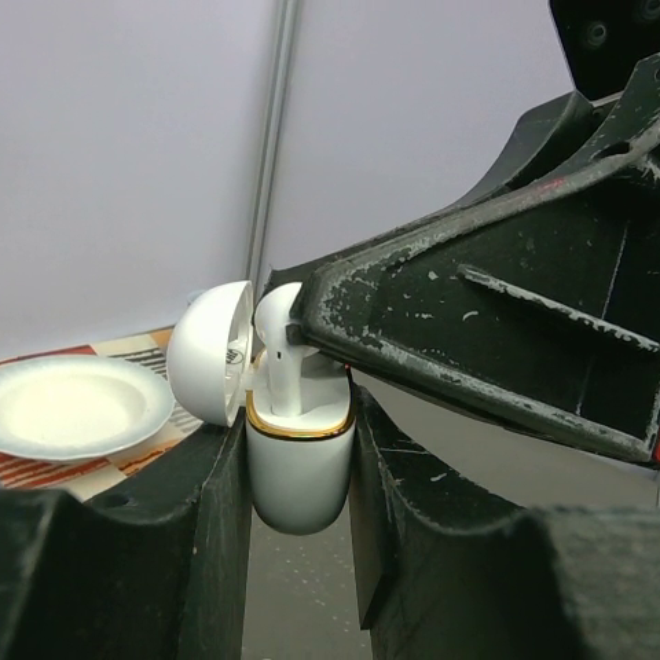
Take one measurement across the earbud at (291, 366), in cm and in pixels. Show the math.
True span ≈ 2.5 cm
Edges: (275, 289), (301, 414)
Apparent span = √((301 - 275)² + (414 - 289)²) = 128 px
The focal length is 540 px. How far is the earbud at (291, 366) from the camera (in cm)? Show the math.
Depth = focal length × true span / apparent span = 540 × 2.5 / 128 = 10.5 cm
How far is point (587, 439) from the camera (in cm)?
10.9
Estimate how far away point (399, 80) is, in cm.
81.1
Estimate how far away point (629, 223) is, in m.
0.126
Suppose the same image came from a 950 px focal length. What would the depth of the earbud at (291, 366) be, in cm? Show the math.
Depth = focal length × true span / apparent span = 950 × 2.5 / 128 = 18.6 cm
